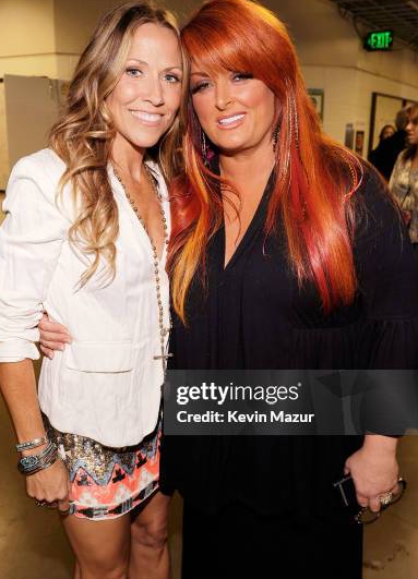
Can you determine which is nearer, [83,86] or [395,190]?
[83,86]

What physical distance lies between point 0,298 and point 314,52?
26.9 ft

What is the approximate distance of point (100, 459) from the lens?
4.50 ft

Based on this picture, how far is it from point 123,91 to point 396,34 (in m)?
10.3

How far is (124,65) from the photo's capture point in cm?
133

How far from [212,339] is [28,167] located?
59 centimetres

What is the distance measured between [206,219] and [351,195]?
0.38 meters

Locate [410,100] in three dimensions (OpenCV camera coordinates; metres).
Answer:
(4.19, -3.92, 11.59)

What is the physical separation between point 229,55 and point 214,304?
60 cm

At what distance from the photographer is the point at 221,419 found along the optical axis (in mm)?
1446

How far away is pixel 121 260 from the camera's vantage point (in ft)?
4.24

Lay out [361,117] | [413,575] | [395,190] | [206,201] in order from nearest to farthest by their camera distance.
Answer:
[206,201]
[413,575]
[395,190]
[361,117]

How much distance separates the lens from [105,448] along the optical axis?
1372 mm

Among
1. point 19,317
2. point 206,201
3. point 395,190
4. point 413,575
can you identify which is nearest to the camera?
point 19,317

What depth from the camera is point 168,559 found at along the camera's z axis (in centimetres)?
171

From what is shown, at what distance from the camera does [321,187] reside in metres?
1.32

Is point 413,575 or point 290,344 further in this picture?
point 413,575

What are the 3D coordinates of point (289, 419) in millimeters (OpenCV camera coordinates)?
(202, 326, 1391)

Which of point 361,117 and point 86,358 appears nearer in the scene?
point 86,358

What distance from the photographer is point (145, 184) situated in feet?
5.10

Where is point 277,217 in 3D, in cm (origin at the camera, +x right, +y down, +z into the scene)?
(17, -18, 135)

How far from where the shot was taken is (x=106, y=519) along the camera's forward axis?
4.55ft

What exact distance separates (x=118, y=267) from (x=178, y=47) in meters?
0.58
